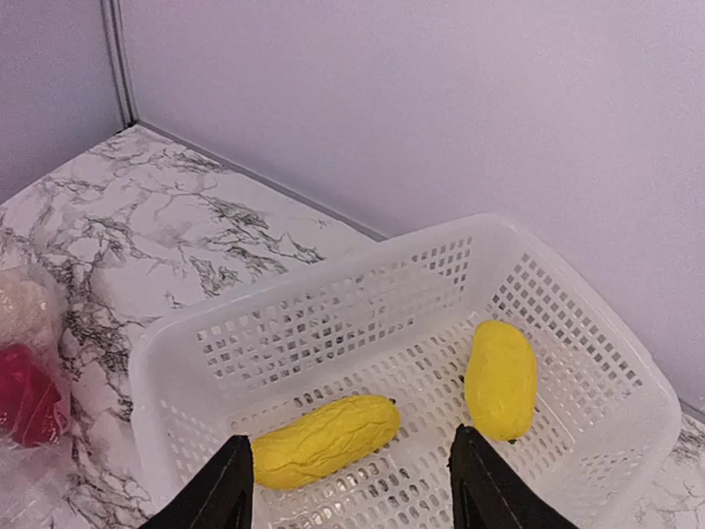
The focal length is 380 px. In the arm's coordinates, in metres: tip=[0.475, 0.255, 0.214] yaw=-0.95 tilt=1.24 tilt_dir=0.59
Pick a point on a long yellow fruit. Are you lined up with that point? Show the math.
Long yellow fruit: at (342, 432)
Going straight down, the gripper lands at: (325, 524)
Gap right in the picture ~ 0.009 m
Gap up in the picture ~ 0.060 m
Picture right, in the arm's axes = (cos(yaw), sin(yaw)) = (cos(-0.95), sin(-0.95)) = (0.582, -0.813)
Picture up, in the arm's axes = (-sin(yaw), cos(yaw)) = (0.813, 0.582)
Move = gap right * picture right + gap up * picture up = 0.009 * (0.582, -0.813) + 0.060 * (0.813, 0.582) = (0.054, 0.028) m
New position = tip + move = (0.475, 0.255) + (0.054, 0.028) = (0.529, 0.283) m
Distance to move = sqrt(0.054**2 + 0.028**2) = 0.061 m
Lined up (within 0.02 m)? 0.061 >= 0.02, so no
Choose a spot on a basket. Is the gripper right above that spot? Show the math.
Basket: at (376, 320)
Going straight down, the gripper lands at: (325, 524)
Gap right in the picture ~ 0.041 m
Gap up in the picture ~ 0.164 m
Picture right, in the arm's axes = (cos(yaw), sin(yaw)) = (cos(-0.95), sin(-0.95)) = (0.582, -0.813)
Picture up, in the arm's axes = (-sin(yaw), cos(yaw)) = (0.813, 0.582)
Move = gap right * picture right + gap up * picture up = 0.041 * (0.582, -0.813) + 0.164 * (0.813, 0.582) = (0.157, 0.062) m
New position = tip + move = (0.475, 0.255) + (0.157, 0.062) = (0.632, 0.317) m
Distance to move = sqrt(0.157**2 + 0.062**2) = 0.169 m
Lined up (within 0.02 m)? 0.169 >= 0.02, so no
